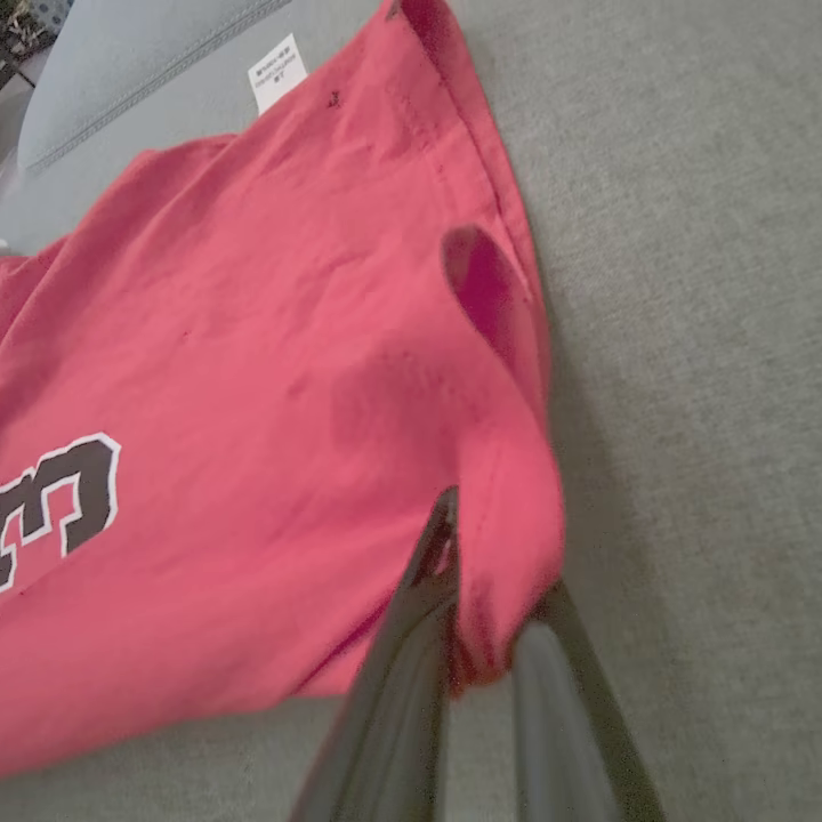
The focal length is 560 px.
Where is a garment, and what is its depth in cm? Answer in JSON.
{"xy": [96, 532], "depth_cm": 17.8}
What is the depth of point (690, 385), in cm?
13.2
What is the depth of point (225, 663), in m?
0.137
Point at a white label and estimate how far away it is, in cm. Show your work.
Position in the image: (279, 70)
Edges: (253, 92), (299, 54)
Size in pixels = sqrt((299 - 253)^2 + (92 - 54)^2) = 60 px
Physical size: about 2.9 cm
Distance from the camera = focal length * physical size / size in pixels = 560 * 2.9 / 60 = 27.1 cm
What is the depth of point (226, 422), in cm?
17.2
